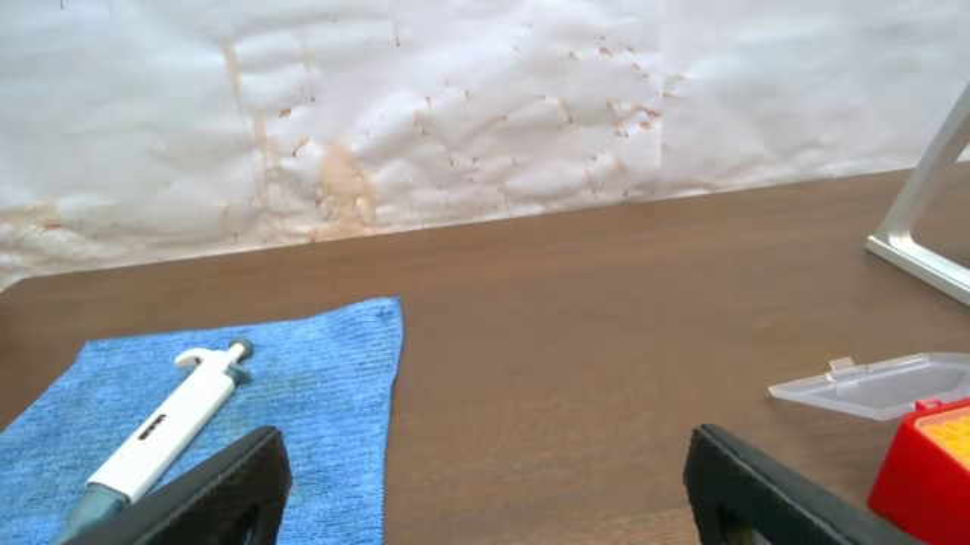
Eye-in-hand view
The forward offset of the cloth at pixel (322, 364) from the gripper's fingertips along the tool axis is 24.3 cm.
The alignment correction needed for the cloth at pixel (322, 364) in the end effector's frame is 14.0 cm to the left and 16.8 cm down.
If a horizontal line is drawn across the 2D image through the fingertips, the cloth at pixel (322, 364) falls above it.
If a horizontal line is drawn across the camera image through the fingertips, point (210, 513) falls below it.
